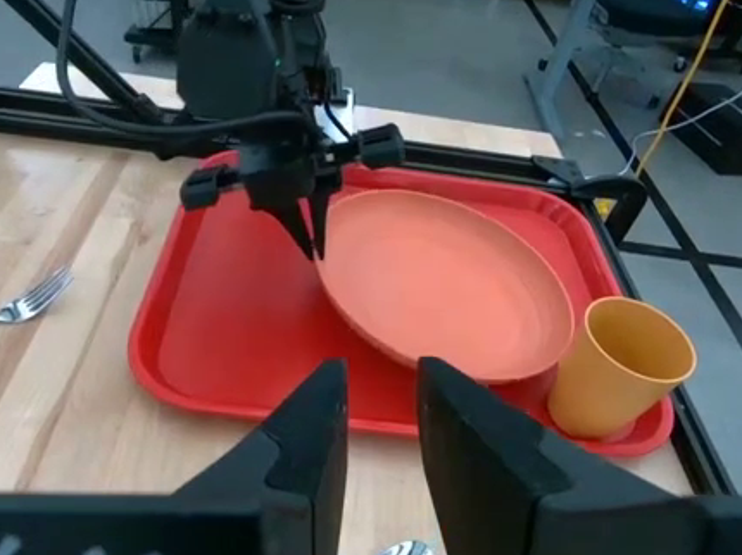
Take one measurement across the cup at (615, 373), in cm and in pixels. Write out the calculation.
True size: about 7.1 cm
Edge pixels: (574, 332), (650, 408)
Size in the image = sqrt((650 - 574)^2 + (408 - 332)^2) = 107 px
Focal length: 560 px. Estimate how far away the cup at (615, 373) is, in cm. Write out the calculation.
Distance from the camera = focal length * true size / size in the image = 560 * 7.1 / 107 = 37.2 cm
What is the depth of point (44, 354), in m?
0.44
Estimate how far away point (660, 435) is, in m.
0.42
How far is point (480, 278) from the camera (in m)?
0.56
